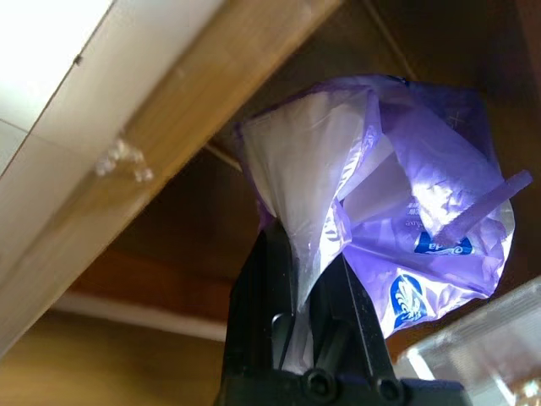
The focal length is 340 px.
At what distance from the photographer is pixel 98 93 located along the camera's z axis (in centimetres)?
11.5

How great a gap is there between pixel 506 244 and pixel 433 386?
8.3 cm

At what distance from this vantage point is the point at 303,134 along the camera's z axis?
0.279 feet

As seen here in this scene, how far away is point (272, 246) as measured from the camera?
0.257ft

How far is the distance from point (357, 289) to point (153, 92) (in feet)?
0.248

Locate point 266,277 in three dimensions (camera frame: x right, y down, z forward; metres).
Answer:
(-0.001, 0.016, 0.073)

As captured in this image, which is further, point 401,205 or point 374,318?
point 401,205

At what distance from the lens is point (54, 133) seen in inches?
5.03

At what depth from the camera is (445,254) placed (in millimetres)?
115

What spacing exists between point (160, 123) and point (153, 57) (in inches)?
0.95

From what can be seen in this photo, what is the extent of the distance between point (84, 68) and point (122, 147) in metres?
0.046

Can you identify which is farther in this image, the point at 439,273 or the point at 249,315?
the point at 439,273

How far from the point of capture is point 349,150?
0.257 feet

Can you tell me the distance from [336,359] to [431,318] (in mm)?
65

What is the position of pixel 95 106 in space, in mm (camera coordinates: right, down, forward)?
(-62, -34, 116)

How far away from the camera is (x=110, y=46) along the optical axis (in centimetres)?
11.2

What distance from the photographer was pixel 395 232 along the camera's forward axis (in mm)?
109

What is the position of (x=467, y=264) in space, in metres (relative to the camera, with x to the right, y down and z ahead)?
(0.072, 0.022, 0.120)

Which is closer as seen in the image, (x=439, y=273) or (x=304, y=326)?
(x=304, y=326)

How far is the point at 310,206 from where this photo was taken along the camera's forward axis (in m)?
0.079
